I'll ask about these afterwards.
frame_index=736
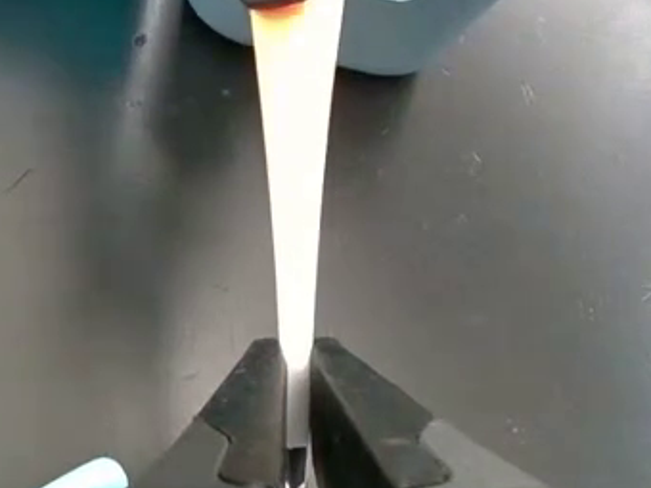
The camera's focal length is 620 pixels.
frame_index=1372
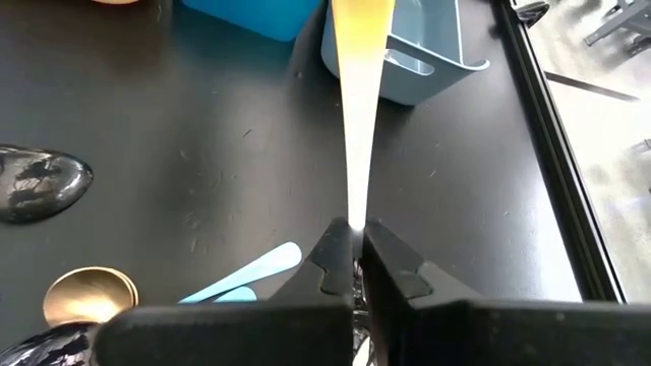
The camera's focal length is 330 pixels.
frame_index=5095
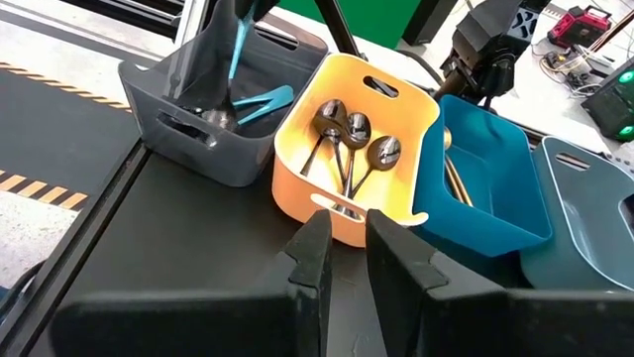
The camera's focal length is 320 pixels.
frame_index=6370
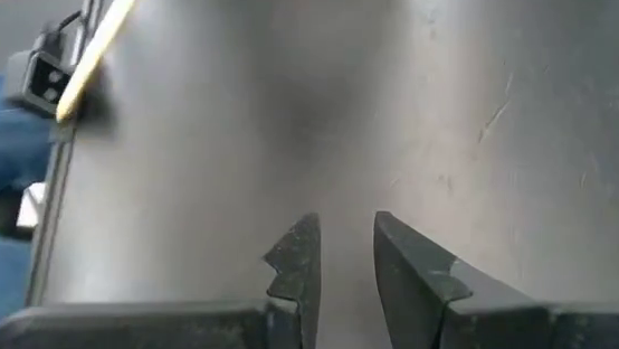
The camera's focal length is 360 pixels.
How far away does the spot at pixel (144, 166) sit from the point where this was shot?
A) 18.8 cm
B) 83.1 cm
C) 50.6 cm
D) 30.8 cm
D) 30.8 cm
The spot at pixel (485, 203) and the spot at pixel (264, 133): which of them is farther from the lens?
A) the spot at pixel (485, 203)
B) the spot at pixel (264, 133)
B) the spot at pixel (264, 133)
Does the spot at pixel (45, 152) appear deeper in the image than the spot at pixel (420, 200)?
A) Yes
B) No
A) Yes
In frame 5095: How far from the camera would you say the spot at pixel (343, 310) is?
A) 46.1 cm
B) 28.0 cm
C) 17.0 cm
B) 28.0 cm
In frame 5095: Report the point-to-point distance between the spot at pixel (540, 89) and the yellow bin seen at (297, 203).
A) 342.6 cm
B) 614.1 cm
A) 342.6 cm
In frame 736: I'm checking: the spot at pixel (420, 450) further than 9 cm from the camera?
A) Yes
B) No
B) No
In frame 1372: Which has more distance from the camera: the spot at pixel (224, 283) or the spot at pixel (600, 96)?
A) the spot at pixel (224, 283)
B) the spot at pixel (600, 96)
B) the spot at pixel (600, 96)
